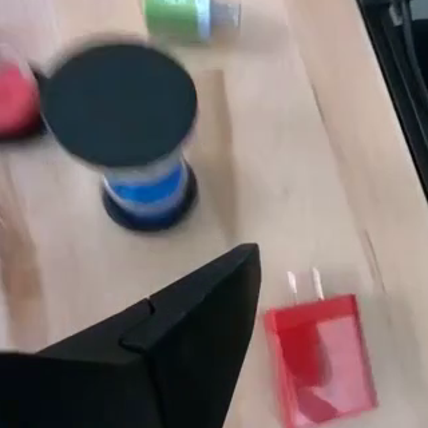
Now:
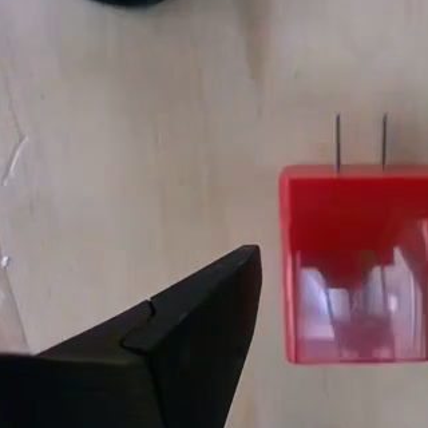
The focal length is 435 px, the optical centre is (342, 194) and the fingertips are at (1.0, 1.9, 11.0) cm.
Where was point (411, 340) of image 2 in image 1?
[358, 397]
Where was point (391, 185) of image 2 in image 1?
[327, 303]
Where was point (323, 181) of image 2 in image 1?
[293, 309]
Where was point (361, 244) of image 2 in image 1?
[319, 342]
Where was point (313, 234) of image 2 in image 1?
[292, 343]
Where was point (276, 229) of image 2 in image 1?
[266, 353]
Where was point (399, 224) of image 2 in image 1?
[337, 325]
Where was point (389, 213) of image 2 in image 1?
[330, 319]
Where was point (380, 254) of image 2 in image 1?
[330, 346]
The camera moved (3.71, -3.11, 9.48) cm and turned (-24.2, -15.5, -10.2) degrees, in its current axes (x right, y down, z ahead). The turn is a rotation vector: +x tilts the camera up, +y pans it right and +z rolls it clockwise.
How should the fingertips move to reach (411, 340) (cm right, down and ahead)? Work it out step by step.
In image 1: (358, 397)
Lens distortion: small
Without the rotation = (358, 397) rotated by (24.2, 15.5, 10.2) degrees = (455, 214)
Disparity in y = 214 − 340 = -126 px
Pixels from centre = 214 − 194 = 20 px
Depth = (focal length × move down − pixels from centre × move ahead) / disparity = (435 × (-3.11) − 20 × 9.48) / (-126) = (-1352.85 − 189.6) / (-126) = -1542.45 / (-126) = 12.2 cm
Right of the camera = (x − centre x) × depth / focal length = (411 − 342) × 12.2 / 435 = 1.9 cm
Down from the camera = (y − centre y) × depth / focal length = (340 − 194) × 12.2 / 435 = 4.1 cm
From the fingertips = (right, down, depth) − fingertips = (1.9, 4.1, 12.2) − (1.0, 1.9, 11.0) = (0.9, 2.2, 1.2) cm
Is that point where the fingertips would close? no
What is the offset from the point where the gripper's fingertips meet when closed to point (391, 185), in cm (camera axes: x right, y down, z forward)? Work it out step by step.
In image 1: (327, 303)
Lens distortion: small
Without the rotation = (327, 303) rotated by (24.2, 15.5, 10.2) degrees = (444, 123)
Disparity in y = 123 − 185 = -62 px
Pixels from centre = 123 − 194 = -71 px
Depth = (focal length × move down − pixels from centre × move ahead) / disparity = (435 × (-3.11) − (-71) × 9.48) / (-62) = (-1352.85 − (-673.08)) / (-62) = -679.77 / (-62) = 11.0 cm
Right of the camera = (x − centre x) × depth / focal length = (391 − 342) × 11.0 / 435 = 1.2 cm
Down from the camera = (y − centre y) × depth / focal length = (185 − 194) × 11.0 / 435 = -0.2 cm
From the fingertips = (right, down, depth) − fingertips = (1.2, -0.2, 11.0) − (1.0, 1.9, 11.0) = (0.2, -2.1, 0.0) cm
Is that point where the fingertips would close? no
